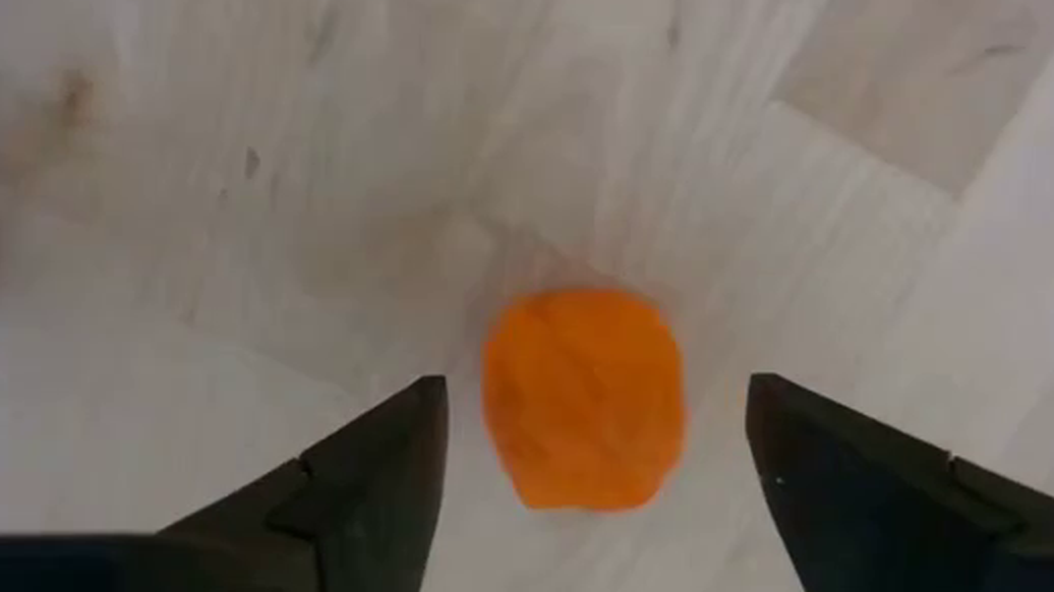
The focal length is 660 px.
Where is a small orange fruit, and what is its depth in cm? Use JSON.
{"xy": [582, 397], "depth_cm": 11.3}
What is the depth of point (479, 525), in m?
0.145
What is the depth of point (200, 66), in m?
0.116
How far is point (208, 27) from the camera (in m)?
0.115
